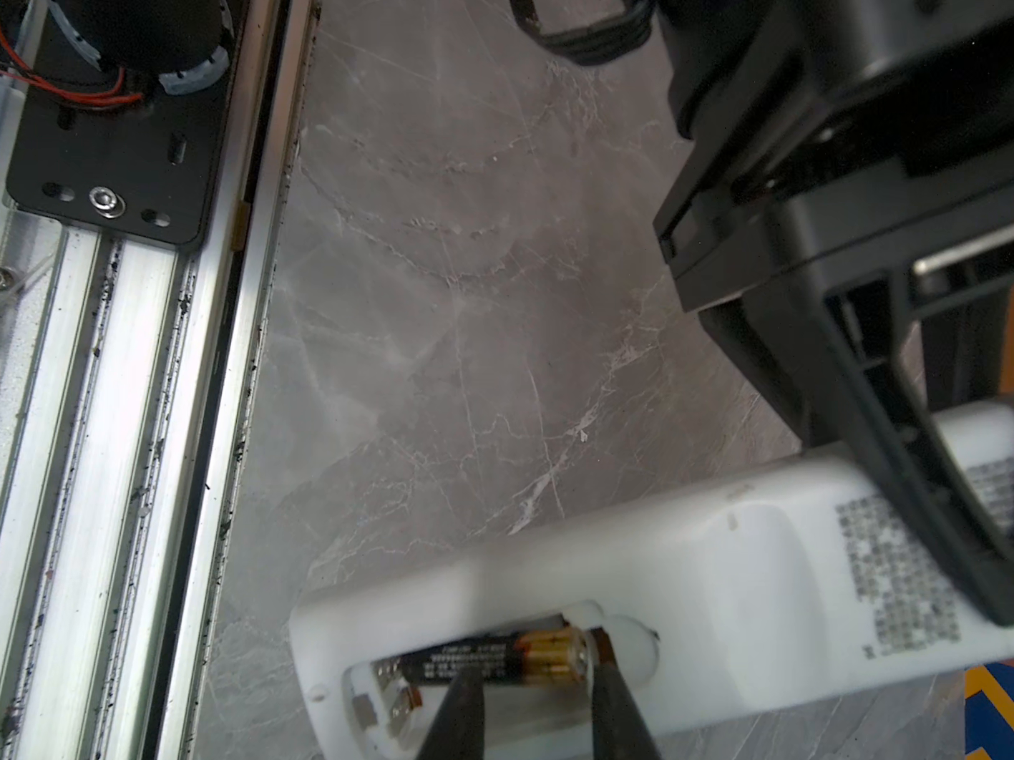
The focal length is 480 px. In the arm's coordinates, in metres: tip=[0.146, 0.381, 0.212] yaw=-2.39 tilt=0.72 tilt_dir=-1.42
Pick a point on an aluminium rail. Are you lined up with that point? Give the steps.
Aluminium rail: pixel (122, 446)
Spot straight below the gripper: (530, 680)
Gap right in the image ≈ -0.118 m
Gap up in the image ≈ 0.051 m
Image right, in the arm's axes = (cos(yaw), sin(yaw)) = (cos(-2.39), sin(-2.39)) = (-0.731, -0.683)
Image up, in the arm's axes = (-sin(yaw), cos(yaw)) = (0.683, -0.731)
Move = gap right * image right + gap up * image up = -0.118 * (-0.731, -0.683) + 0.051 * (0.683, -0.731) = (0.121, 0.043) m
Target = tip + move = (0.146, 0.381) + (0.121, 0.043) = (0.267, 0.424) m
Distance to move = sqrt(0.121^2 + 0.043^2) = 0.128 m
Lined up (within 0.02 m)? 0.128 >= 0.02, so no
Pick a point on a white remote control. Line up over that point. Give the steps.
White remote control: pixel (768, 580)
Spot straight below the gripper: (530, 680)
Gap right in the image ≈ 0.043 m
Gap up in the image ≈ 0.019 m
Image right, in the arm's axes = (cos(yaw), sin(yaw)) = (cos(-2.39), sin(-2.39)) = (-0.731, -0.683)
Image up, in the arm's axes = (-sin(yaw), cos(yaw)) = (0.683, -0.731)
Move = gap right * image right + gap up * image up = 0.043 * (-0.731, -0.683) + 0.019 * (0.683, -0.731) = (-0.018, -0.043) m
Target = tip + move = (0.146, 0.381) + (-0.018, -0.043) = (0.128, 0.338) m
Distance to move = sqrt((-0.018)^2 + (-0.043)^2) = 0.047 m
Lined up before moving (within 0.02 m)? 0.047 >= 0.02, so no
